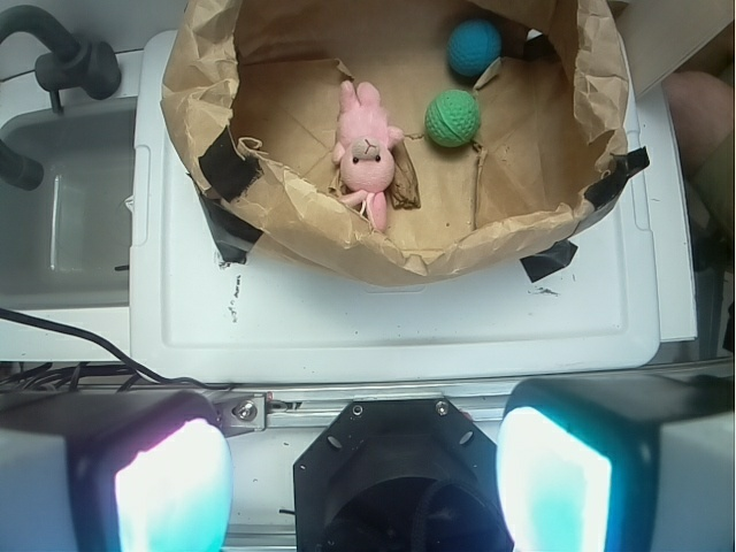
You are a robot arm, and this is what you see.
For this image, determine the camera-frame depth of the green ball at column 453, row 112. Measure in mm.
About 261 millimeters.
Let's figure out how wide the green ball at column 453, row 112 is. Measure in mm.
Approximately 38 millimeters.
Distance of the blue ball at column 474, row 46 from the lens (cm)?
27.1 centimeters.
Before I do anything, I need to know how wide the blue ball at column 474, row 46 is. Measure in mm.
roughly 40 millimeters
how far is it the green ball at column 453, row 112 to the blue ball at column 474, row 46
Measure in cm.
Looks like 6.0 centimeters.
